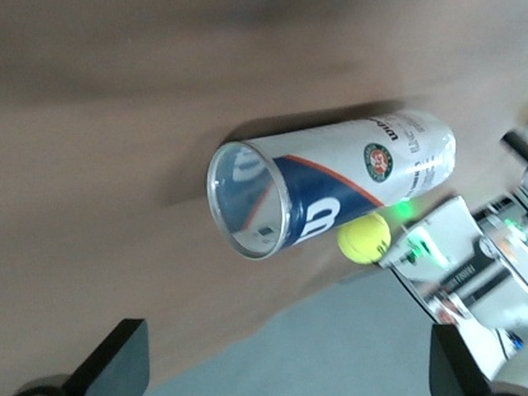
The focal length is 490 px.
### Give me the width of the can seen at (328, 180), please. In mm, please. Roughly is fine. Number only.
83

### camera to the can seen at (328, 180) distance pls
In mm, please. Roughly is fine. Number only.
312

